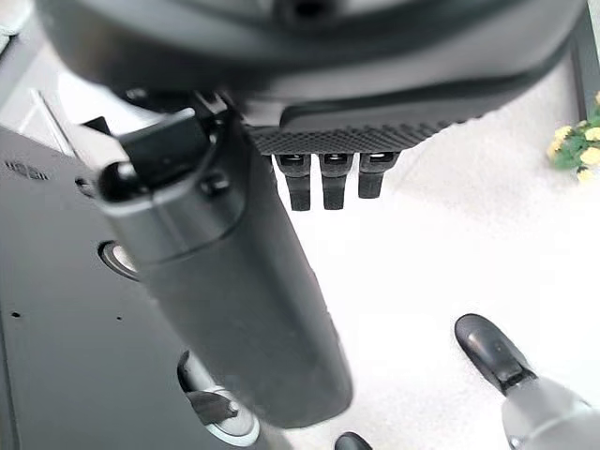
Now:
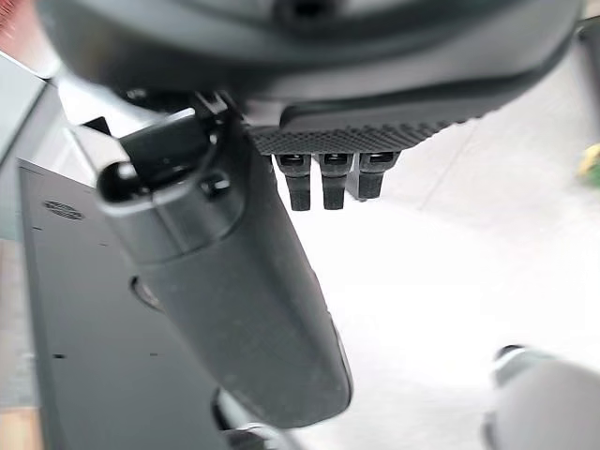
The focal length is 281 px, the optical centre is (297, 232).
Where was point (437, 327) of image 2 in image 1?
[408, 297]
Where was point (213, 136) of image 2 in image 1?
on the gripper
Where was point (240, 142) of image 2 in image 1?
on the gripper
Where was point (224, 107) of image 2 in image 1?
on the gripper
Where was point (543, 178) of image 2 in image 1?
[513, 160]
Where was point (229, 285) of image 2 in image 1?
on the gripper
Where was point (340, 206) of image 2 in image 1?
on the gripper
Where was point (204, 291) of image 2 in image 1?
on the gripper
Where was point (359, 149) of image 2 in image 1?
on the gripper
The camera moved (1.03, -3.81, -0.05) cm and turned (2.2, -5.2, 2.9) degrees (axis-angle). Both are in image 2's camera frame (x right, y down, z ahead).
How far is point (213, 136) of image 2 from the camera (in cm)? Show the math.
In image 1: it moves with the camera, so can't triangulate
Depth ≈ 5.2 cm
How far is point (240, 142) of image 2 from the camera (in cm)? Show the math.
In image 1: it moves with the camera, so can't triangulate
Depth ≈ 5.6 cm
